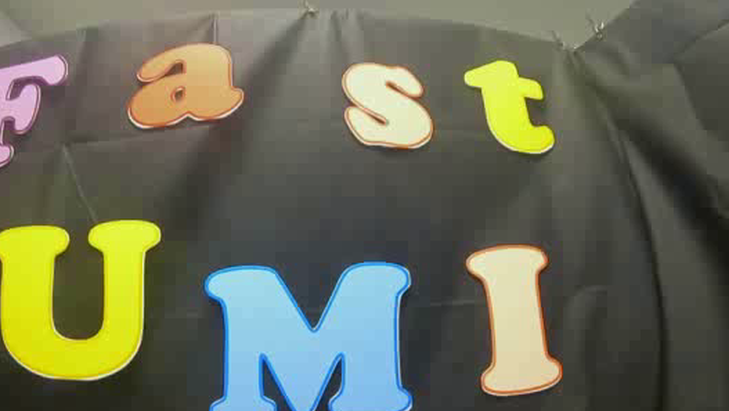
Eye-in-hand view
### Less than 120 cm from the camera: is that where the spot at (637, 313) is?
yes

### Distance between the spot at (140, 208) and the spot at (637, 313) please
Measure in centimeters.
Somewhere around 99.4 cm.

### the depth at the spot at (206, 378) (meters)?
It's roughly 0.637 m from the lens.

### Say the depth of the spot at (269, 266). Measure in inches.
About 28.7 in.

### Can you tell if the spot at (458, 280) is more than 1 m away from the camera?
no

